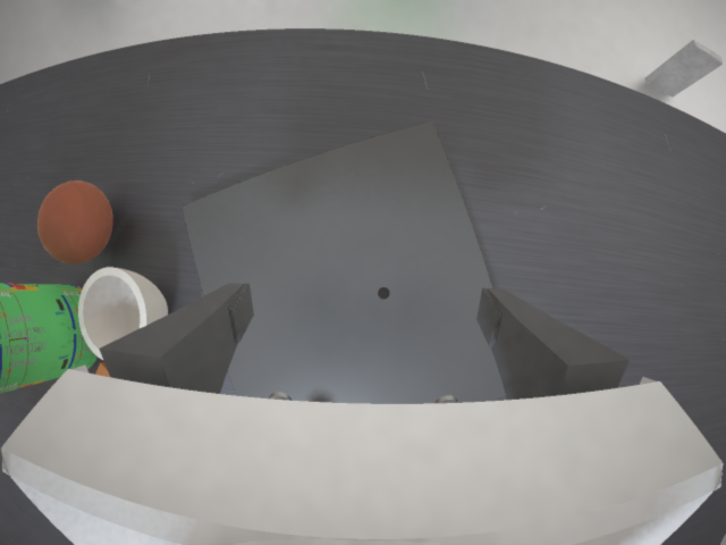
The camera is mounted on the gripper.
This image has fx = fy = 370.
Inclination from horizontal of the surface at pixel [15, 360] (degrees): 90
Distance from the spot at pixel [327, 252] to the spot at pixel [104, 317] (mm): 155
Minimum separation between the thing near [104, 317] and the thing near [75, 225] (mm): 20
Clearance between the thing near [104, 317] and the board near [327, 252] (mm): 28
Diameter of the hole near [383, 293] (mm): 7
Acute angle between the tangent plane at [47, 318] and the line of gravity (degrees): 0
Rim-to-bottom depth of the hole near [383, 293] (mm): 9
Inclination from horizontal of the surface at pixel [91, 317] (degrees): 86
